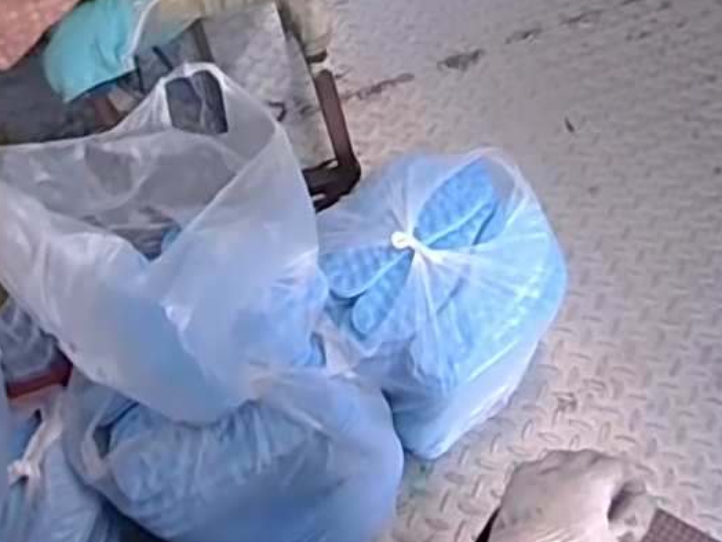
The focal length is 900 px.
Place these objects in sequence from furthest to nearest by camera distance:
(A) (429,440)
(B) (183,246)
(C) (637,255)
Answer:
1. (C) (637,255)
2. (A) (429,440)
3. (B) (183,246)

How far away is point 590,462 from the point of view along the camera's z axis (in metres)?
0.68

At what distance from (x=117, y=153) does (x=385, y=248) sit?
32.8cm

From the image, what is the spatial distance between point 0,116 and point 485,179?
82.7cm

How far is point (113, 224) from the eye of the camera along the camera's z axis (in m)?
1.09

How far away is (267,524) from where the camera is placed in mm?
1030

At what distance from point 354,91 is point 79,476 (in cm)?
79.0

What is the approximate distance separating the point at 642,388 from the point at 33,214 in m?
0.82

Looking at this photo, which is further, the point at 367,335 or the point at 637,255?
the point at 637,255

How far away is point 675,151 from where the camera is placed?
1.44 m

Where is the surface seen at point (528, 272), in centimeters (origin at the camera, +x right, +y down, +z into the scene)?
(19.8, 0.2, 105.8)

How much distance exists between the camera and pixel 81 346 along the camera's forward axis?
895 millimetres

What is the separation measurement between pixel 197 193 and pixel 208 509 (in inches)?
14.33

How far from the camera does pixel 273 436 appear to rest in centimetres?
98.4

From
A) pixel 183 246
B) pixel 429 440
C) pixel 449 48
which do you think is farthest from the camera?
pixel 449 48

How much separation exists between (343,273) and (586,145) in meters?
0.58

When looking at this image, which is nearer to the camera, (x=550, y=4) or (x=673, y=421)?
(x=673, y=421)

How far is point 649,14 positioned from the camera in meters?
1.59

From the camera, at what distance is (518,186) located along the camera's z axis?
1.06m

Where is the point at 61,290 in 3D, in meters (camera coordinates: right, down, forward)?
(-0.293, 0.019, 0.894)

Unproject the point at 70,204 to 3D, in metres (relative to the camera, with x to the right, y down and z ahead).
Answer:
(-0.329, -0.075, 1.034)

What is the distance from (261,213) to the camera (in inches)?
37.37
